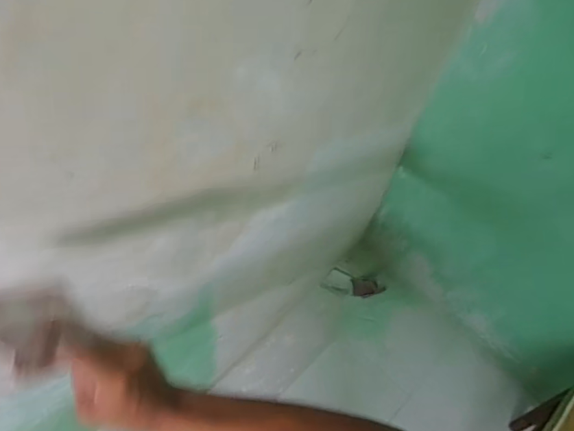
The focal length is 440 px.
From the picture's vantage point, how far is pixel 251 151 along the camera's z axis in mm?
673

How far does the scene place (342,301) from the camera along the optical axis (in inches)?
63.90

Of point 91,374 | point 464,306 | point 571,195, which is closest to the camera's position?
point 91,374

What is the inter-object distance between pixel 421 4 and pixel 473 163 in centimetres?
46.1

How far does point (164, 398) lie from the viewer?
394 millimetres

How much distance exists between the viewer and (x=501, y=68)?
100.8cm

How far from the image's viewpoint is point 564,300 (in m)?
1.323

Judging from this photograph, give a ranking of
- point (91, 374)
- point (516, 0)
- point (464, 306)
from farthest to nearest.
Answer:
point (464, 306) → point (516, 0) → point (91, 374)

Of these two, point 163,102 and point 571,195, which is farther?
point 571,195

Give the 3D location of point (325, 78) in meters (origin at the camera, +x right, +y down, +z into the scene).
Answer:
(0.057, -0.210, 0.681)

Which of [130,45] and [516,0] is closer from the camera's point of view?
[130,45]

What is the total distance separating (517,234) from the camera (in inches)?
51.93

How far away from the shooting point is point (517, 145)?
3.741ft

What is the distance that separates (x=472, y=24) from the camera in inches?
40.49

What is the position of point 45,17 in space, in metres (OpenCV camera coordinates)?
(-0.182, -0.148, 0.323)

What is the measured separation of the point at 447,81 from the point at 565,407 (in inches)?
33.79

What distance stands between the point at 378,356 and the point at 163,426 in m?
1.262

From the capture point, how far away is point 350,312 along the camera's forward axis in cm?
160.9

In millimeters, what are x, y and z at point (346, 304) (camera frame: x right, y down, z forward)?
(212, 319, 1618)

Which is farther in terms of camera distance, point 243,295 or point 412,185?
point 412,185

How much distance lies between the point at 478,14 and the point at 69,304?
1.010 meters

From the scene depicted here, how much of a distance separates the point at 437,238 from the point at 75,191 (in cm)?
135.5

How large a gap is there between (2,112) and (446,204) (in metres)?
1.342
